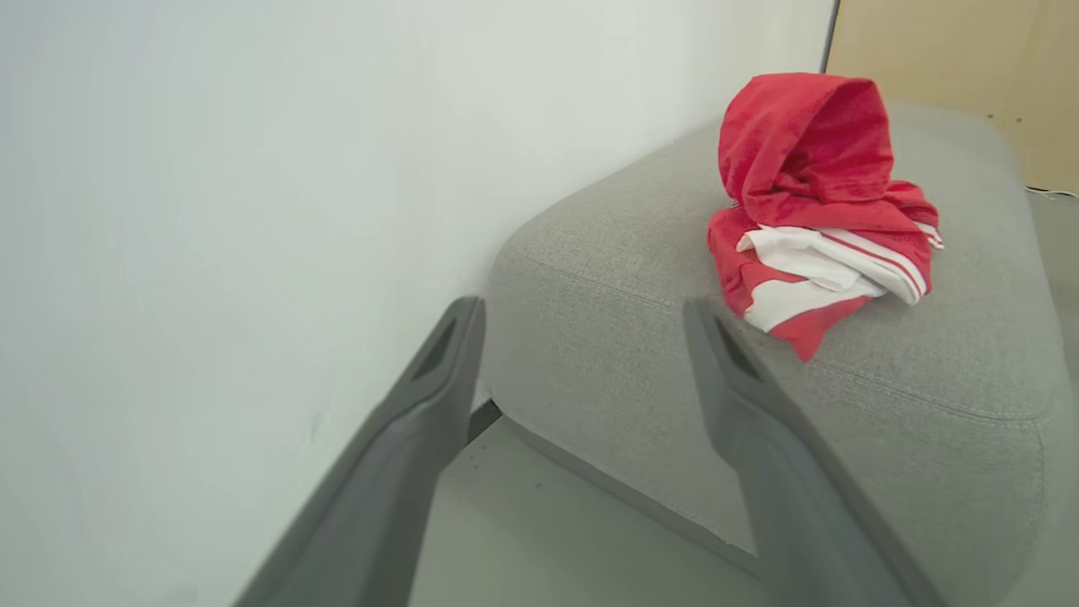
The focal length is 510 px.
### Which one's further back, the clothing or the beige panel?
beige panel

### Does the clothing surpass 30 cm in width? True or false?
false

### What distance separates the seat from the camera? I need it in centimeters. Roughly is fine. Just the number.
35

